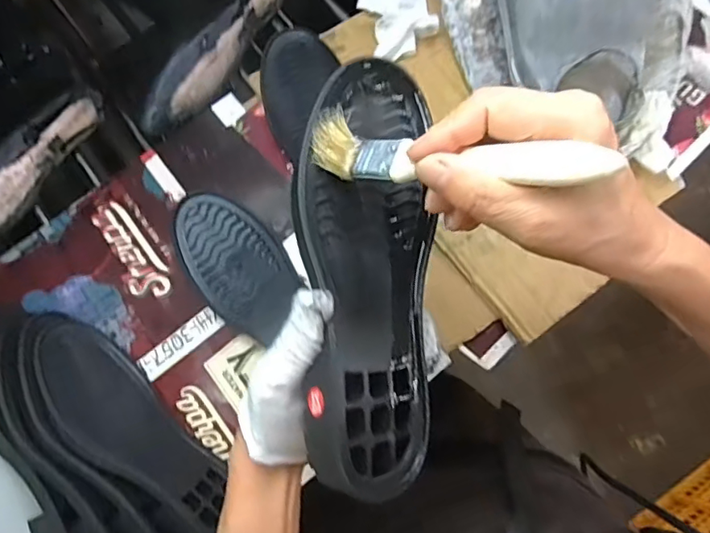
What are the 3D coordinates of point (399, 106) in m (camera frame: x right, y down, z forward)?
(0.026, -0.094, 0.317)

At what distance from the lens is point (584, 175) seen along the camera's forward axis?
0.215 metres

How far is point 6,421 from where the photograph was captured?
394 millimetres

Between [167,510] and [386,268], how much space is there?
246 mm

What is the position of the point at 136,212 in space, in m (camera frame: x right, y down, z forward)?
(-0.204, -0.050, 0.506)

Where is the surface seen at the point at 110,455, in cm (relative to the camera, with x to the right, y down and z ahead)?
(-17.9, 13.8, 39.7)

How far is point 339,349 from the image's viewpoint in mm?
262

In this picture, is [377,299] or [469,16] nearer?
[377,299]

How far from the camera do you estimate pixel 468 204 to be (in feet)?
0.773

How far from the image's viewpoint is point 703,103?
0.515 metres

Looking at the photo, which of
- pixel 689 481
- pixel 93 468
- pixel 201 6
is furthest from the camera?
pixel 689 481

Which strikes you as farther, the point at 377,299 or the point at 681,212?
the point at 681,212

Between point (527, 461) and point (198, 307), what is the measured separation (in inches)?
12.84

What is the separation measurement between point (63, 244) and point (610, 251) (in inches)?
18.45

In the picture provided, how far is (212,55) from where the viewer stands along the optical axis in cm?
52.7

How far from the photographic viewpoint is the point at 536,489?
44.2cm

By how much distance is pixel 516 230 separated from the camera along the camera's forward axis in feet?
0.771

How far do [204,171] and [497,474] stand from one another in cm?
37.5

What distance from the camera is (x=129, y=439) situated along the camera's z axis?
1.356ft

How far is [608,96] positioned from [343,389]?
363 millimetres

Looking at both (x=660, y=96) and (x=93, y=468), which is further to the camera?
(x=660, y=96)

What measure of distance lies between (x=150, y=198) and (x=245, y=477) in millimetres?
297

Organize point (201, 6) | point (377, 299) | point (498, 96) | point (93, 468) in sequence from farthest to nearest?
point (201, 6)
point (93, 468)
point (377, 299)
point (498, 96)
